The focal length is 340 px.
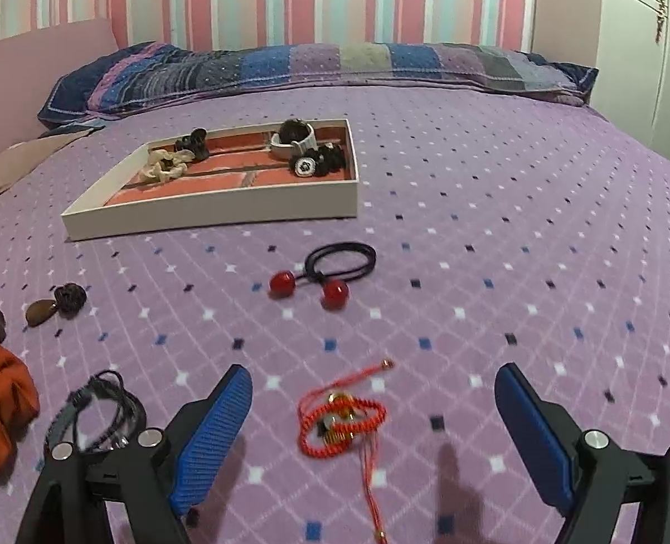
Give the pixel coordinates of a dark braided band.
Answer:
(102, 413)

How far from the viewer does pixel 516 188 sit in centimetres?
35.8

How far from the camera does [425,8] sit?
4.200ft

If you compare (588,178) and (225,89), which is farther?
(225,89)

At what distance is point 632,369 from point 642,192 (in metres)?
0.414

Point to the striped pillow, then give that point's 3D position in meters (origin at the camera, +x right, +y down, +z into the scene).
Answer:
(314,68), at (-0.080, -0.648, 0.963)

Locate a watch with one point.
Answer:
(294, 137)

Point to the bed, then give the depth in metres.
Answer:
(537, 256), 0.251 metres

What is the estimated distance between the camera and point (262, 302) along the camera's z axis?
0.719ft

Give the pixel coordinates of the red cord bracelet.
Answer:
[343, 424]

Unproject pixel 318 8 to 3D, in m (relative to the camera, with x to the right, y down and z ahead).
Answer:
(-0.116, -1.277, 1.317)

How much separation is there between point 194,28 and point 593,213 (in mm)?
1910

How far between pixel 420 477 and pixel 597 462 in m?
0.088

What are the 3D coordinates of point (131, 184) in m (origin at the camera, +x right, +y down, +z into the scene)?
(-0.293, -0.124, 0.420)

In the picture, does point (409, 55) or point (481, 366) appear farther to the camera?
point (409, 55)

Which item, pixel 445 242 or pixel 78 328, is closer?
pixel 78 328

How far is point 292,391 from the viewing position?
0.542 ft

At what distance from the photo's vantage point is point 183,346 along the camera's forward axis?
190 mm

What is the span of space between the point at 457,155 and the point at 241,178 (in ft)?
0.964

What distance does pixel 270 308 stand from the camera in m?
0.214

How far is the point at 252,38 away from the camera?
141.7 cm

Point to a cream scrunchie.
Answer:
(164, 168)

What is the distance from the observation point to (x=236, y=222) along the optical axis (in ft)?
1.005
